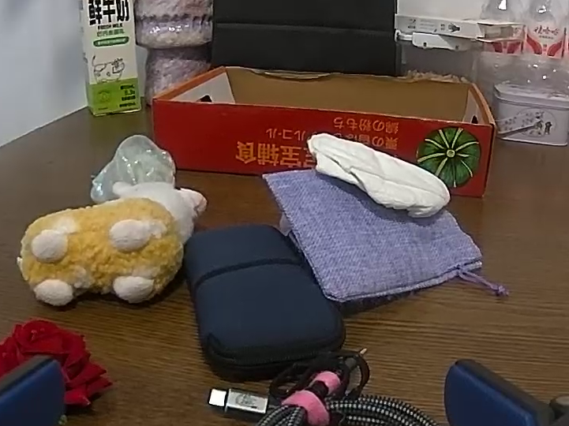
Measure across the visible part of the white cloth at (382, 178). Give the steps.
Real span: about 10.2 cm
Endpoints: (309, 148), (446, 204)
Span in pixels = sqrt((446 - 309)^2 + (204 - 148)^2) = 148 px
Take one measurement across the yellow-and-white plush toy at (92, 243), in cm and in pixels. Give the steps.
Real span: about 10.4 cm
Endpoints: (21, 247), (186, 240)
Span in pixels = sqrt((186 - 21)^2 + (247 - 240)^2) = 165 px
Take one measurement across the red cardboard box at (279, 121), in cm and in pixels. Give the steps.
Real span: about 32.5 cm
Endpoints: (152, 109), (492, 141)
Span in pixels = sqrt((492 - 152)^2 + (141 - 109)^2) = 342 px
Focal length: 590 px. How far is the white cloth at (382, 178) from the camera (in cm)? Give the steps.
Distance from the camera = focal length * real span / span in pixels = 590 * 10.2 / 148 = 40.7 cm
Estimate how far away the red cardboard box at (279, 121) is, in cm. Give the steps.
Distance from the camera = focal length * real span / span in pixels = 590 * 32.5 / 342 = 56.1 cm
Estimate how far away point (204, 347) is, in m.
0.30
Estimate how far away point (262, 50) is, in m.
0.79
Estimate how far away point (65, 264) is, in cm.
34.1
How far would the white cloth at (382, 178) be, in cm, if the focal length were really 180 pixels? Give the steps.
Distance from the camera = focal length * real span / span in pixels = 180 * 10.2 / 148 = 12.4 cm
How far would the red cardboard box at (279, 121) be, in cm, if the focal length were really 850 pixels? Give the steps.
Distance from the camera = focal length * real span / span in pixels = 850 * 32.5 / 342 = 80.8 cm
